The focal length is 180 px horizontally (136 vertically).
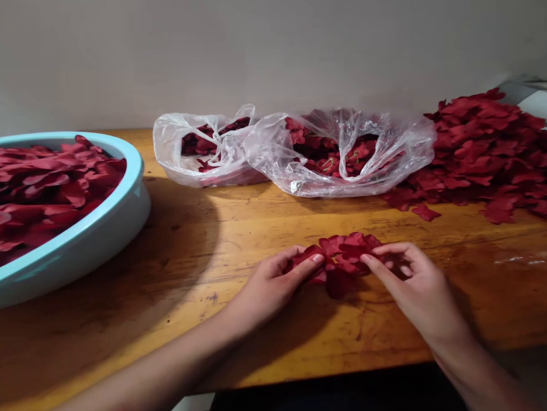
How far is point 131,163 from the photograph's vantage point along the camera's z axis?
0.26 metres

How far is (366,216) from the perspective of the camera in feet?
1.00

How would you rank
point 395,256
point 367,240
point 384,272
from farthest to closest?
point 367,240
point 395,256
point 384,272

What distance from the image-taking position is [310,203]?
33.4 centimetres

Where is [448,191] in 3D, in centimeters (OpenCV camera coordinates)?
(31.8, -3.4, 30.8)

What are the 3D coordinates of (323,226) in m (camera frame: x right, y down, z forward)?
(0.083, 0.045, 0.295)

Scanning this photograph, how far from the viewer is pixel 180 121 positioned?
1.138 ft

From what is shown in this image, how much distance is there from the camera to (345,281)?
0.23 metres

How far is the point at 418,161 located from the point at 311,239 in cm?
24.1

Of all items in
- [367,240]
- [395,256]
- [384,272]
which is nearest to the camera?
[384,272]

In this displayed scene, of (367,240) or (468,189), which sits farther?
(468,189)

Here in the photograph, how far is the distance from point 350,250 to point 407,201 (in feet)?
0.64

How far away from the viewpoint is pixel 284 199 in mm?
344

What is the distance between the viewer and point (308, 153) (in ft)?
1.33

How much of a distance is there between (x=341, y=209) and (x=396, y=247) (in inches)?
5.35

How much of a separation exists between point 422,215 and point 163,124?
0.50 metres

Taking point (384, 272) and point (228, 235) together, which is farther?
point (228, 235)

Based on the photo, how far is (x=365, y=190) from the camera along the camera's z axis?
29.0 cm

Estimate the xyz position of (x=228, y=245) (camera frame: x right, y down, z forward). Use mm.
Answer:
(-66, 81, 283)

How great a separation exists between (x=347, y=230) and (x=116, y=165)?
358mm

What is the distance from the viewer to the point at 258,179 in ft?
1.23

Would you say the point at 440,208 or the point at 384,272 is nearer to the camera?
the point at 384,272

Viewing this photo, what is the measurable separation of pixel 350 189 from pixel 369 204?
76 mm
